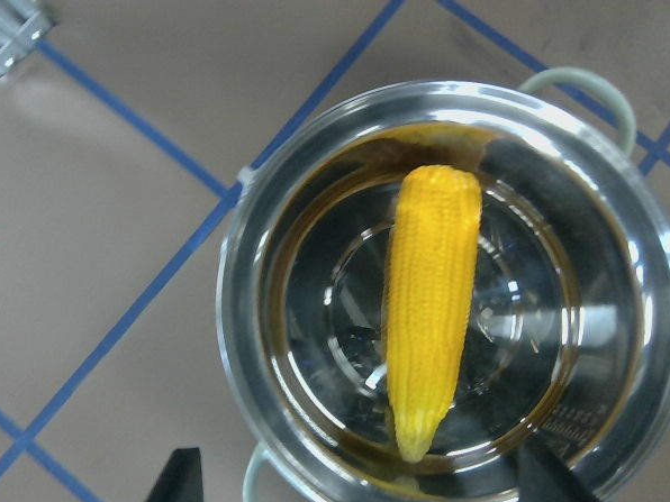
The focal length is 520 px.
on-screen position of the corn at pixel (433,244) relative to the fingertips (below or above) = above
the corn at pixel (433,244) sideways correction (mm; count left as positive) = -54
